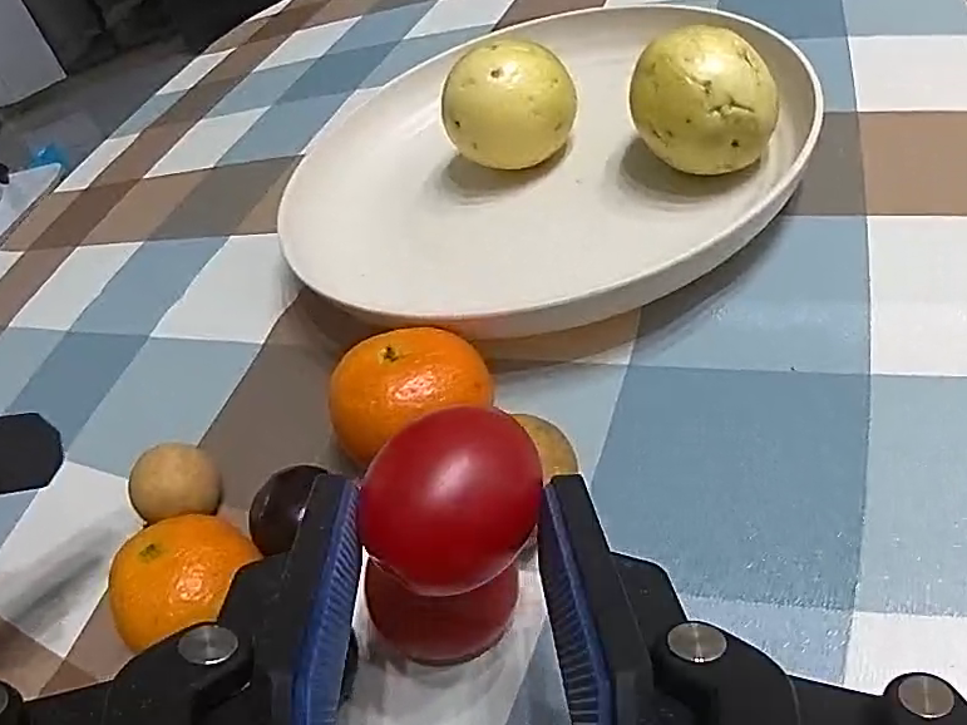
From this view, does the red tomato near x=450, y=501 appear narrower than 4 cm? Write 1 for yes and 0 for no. 1
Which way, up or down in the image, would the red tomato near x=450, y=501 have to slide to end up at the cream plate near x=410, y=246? up
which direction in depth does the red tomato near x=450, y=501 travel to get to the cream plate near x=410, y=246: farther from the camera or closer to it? farther
